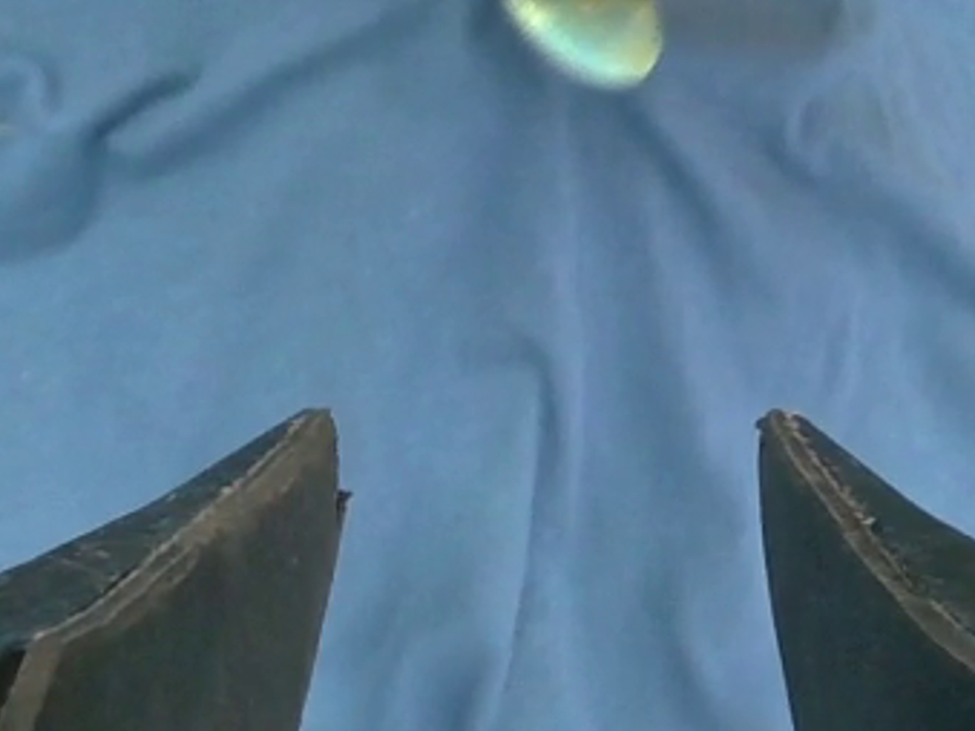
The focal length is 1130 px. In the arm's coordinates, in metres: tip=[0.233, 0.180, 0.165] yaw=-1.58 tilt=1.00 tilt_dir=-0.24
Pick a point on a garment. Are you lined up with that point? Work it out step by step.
Garment: pixel (119, 145)
Going straight down, the gripper lands at: (374, 416)
Gap right in the picture ≈ -0.064 m
Gap up in the picture ≈ 0.064 m
Picture right, in the arm's axes = (cos(yaw), sin(yaw)) = (cos(-1.58), sin(-1.58)) = (-0.009, -1.000)
Picture up, in the arm's axes = (-sin(yaw), cos(yaw)) = (1.000, -0.009)
Move = gap right · picture right + gap up · picture up = -0.064 · (-0.009, -1.000) + 0.064 · (1.000, -0.009) = (0.065, 0.063) m
Goal = tip + move = (0.233, 0.180) + (0.065, 0.063) = (0.298, 0.243) m
Distance to move = √(0.065² + 0.063²) = 0.091 m
Lined up (within 0.02 m)? 0.091 ≥ 0.02, so no
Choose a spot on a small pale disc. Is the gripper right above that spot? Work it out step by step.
Small pale disc: pixel (585, 10)
Going straight down, the gripper lands at: (374, 416)
Gap right in the picture ≈ 0.021 m
Gap up in the picture ≈ 0.075 m
Picture right, in the arm's axes = (cos(yaw), sin(yaw)) = (cos(-1.58), sin(-1.58)) = (-0.009, -1.000)
Picture up, in the arm's axes = (-sin(yaw), cos(yaw)) = (1.000, -0.009)
Move = gap right · picture right + gap up · picture up = 0.021 · (-0.009, -1.000) + 0.075 · (1.000, -0.009) = (0.075, -0.022) m
Goal = tip + move = (0.233, 0.180) + (0.075, -0.022) = (0.308, 0.158) m
Distance to move = √(0.075² + (-0.022)²) = 0.078 m
Lined up (within 0.02 m)? 0.078 ≥ 0.02, so no
